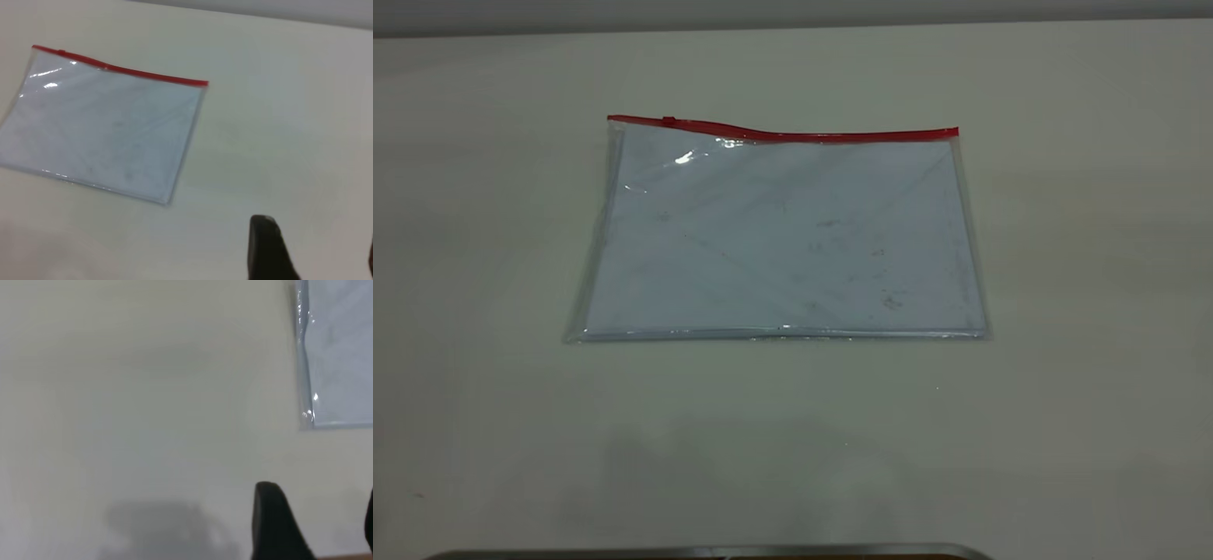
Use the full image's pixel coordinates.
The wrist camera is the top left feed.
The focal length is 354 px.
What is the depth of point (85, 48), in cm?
67.3
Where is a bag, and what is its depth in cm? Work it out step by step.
Pixel: (105, 128)
Edge pixels: (12, 102), (188, 144)
Span in the image = √((188 - 12)² + (144 - 102)²) = 181 px
Actual span ≈ 31.4 cm
Distance from the camera = focal length · actual span / span in the image = 354 · 31.4 / 181 = 61.4 cm
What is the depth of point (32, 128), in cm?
58.5
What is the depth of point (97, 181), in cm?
53.2
